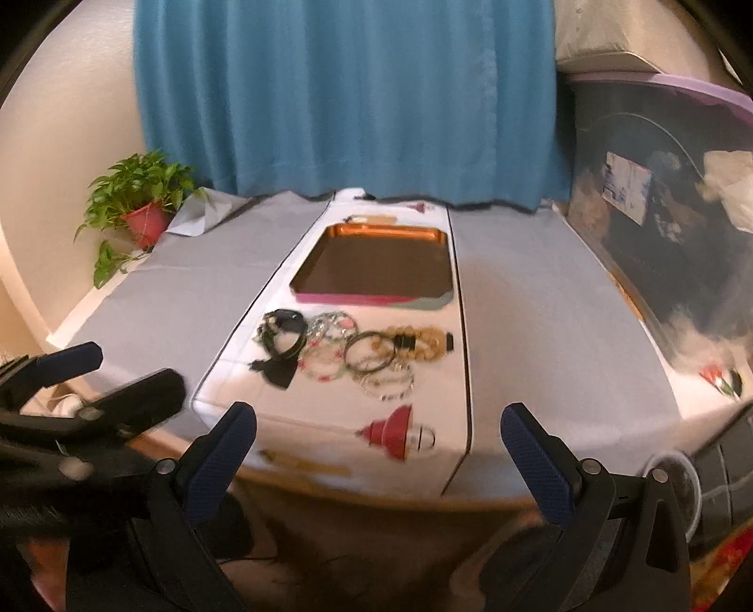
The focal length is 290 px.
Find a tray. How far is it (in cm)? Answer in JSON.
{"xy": [362, 264], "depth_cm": 51.4}
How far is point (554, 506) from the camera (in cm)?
6.4
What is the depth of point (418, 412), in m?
0.291
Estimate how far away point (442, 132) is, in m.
0.572
